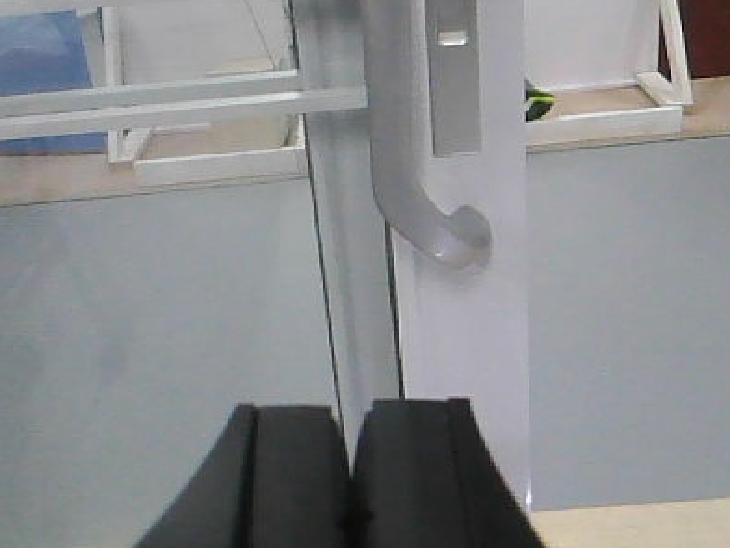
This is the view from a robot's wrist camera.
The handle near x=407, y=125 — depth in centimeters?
From where the picture was taken, the handle near x=407, y=125 is about 47.7 cm away.
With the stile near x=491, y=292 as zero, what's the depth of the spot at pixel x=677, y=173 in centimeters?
The spot at pixel x=677, y=173 sits deeper in the scene than the stile near x=491, y=292, by 192.1 cm.
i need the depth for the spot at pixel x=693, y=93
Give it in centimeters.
From where the picture was taken, the spot at pixel x=693, y=93 is about 301.4 cm away.
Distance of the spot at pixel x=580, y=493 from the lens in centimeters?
Along the camera's viewing axis, the spot at pixel x=580, y=493 is 143.2 cm out.
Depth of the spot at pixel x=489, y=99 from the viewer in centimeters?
The camera depth at the spot at pixel x=489, y=99 is 49.6 cm.
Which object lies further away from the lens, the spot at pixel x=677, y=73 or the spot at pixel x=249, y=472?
Checking the spot at pixel x=677, y=73 against the spot at pixel x=249, y=472, the farther from the camera turns out to be the spot at pixel x=677, y=73.
